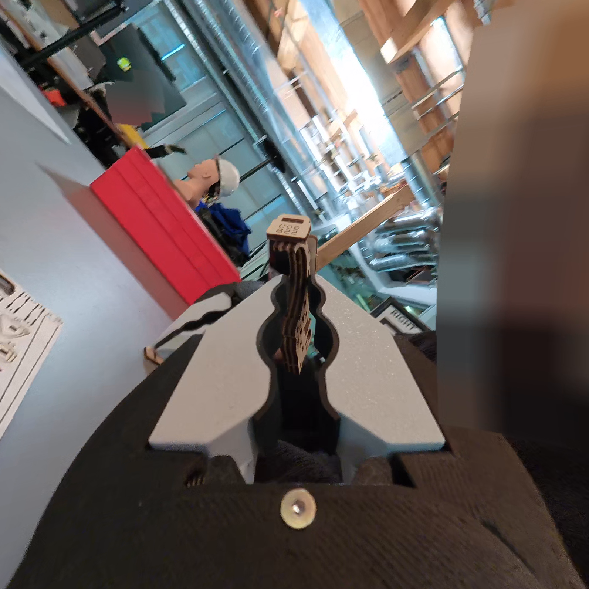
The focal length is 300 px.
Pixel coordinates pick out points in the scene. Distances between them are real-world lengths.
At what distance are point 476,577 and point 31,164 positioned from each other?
47.8cm

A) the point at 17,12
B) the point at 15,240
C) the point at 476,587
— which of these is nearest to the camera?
the point at 476,587

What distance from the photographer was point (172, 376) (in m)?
0.080

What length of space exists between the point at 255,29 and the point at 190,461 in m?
5.662

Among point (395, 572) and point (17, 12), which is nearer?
point (395, 572)

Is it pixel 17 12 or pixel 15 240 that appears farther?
pixel 17 12

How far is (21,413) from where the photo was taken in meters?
0.132

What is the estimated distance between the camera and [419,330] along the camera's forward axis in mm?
944

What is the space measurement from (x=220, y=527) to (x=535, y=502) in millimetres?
57

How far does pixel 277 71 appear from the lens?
4.490m

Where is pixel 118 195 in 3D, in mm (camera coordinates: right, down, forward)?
(-282, -157, 493)

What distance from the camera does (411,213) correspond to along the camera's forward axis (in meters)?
2.943

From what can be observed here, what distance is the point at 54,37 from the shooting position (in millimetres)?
2496

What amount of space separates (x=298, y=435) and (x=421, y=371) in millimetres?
348

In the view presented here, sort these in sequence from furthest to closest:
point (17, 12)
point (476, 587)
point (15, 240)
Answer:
point (17, 12) > point (15, 240) > point (476, 587)

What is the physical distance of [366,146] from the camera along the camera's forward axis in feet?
10.101

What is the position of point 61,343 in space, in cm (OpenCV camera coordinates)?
(-14.2, 3.0, 18.6)

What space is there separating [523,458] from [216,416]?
10.74 inches

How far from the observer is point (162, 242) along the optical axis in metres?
0.513

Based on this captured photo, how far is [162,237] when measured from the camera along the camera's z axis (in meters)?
0.512

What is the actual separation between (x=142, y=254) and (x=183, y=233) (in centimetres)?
7.4

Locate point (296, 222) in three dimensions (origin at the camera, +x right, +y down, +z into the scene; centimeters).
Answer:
(0.1, -3.0, 12.6)
